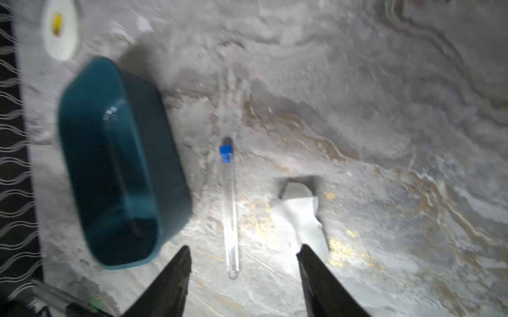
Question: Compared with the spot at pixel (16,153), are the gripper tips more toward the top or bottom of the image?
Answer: Bottom.

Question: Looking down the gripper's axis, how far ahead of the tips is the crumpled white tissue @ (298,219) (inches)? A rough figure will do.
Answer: ~3 in.

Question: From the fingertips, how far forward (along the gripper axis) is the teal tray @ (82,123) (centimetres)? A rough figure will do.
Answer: ~21 cm.

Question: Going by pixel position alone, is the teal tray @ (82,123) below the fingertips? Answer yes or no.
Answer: No.

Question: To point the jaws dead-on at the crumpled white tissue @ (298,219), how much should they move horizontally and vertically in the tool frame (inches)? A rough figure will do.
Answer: Right 2 in, down 2 in.

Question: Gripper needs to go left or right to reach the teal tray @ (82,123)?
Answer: Left.

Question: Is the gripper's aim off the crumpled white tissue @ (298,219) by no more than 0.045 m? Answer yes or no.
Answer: No.

